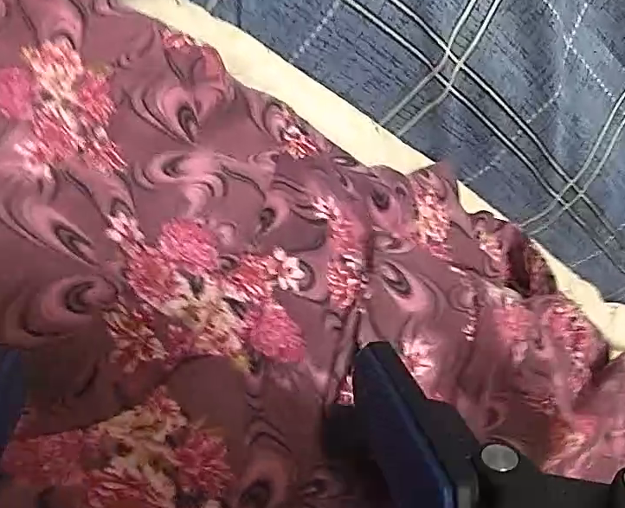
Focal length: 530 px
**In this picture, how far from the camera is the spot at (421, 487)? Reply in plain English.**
From the look of it, the spot at (421, 487) is 83 millimetres from the camera.

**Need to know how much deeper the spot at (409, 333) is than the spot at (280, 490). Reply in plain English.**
The spot at (409, 333) is more remote from the camera than the spot at (280, 490) by 68 millimetres.

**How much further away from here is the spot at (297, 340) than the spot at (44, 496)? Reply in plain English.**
The front-to-back separation from the spot at (44, 496) back to the spot at (297, 340) is 83 millimetres.

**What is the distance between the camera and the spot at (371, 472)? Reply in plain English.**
Relative to the camera, the spot at (371, 472) sits at a depth of 186 millimetres.

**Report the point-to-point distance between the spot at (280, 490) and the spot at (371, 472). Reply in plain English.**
A string stretched from the spot at (280, 490) to the spot at (371, 472) would measure 44 millimetres.

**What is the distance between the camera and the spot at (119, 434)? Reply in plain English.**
The estimated depth of the spot at (119, 434) from the camera is 127 millimetres.

